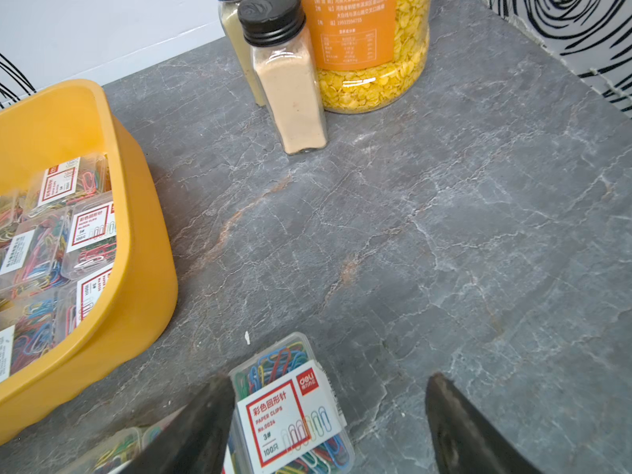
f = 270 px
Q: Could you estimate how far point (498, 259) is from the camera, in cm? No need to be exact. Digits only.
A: 18
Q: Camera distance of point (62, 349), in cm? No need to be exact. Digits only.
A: 13
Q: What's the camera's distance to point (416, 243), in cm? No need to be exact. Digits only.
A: 19
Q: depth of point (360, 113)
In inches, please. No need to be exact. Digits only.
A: 10
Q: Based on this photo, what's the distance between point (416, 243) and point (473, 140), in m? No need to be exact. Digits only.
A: 0.10
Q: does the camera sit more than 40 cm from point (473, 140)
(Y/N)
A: N
